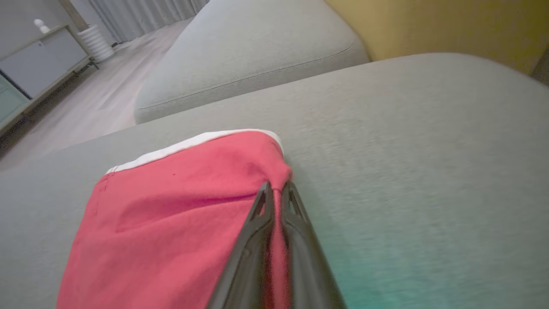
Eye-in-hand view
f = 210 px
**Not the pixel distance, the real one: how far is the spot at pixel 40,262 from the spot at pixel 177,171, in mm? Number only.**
152

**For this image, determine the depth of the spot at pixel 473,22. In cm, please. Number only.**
31.5

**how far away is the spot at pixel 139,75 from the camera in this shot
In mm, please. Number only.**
1780

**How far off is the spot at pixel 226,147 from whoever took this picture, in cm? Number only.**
17.0

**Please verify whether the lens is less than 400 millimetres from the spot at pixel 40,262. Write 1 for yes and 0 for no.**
1

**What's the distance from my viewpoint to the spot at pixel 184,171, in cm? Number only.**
16.8

